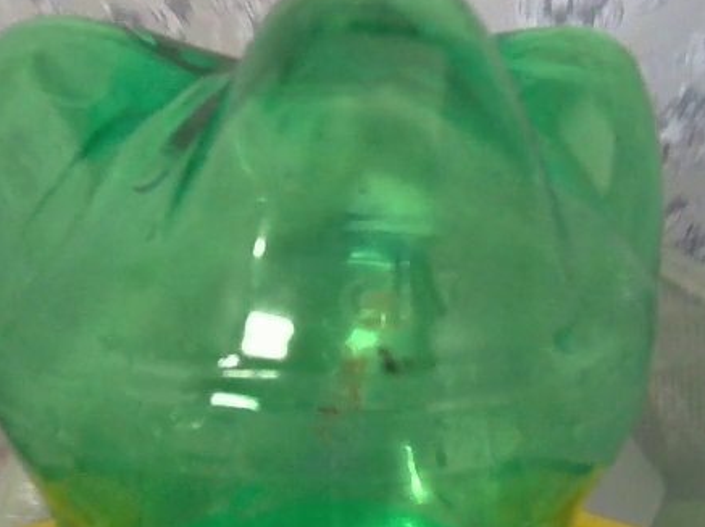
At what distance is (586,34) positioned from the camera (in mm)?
249

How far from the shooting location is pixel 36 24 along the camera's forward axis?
0.828ft

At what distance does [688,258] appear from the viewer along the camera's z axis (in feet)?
1.11

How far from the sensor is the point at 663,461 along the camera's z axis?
0.878 feet

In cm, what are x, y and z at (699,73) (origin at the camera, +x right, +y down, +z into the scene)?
(13.6, -7.5, 26.0)

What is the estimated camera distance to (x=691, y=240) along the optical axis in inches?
13.00

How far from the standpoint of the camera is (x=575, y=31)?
24.8cm

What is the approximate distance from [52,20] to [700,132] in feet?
0.90

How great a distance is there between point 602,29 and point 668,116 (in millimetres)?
54

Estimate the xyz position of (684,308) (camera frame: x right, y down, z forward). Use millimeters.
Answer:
(122, 17, 239)

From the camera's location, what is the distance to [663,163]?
0.964 feet

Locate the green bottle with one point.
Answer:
(307, 316)

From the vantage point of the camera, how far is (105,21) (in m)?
0.25
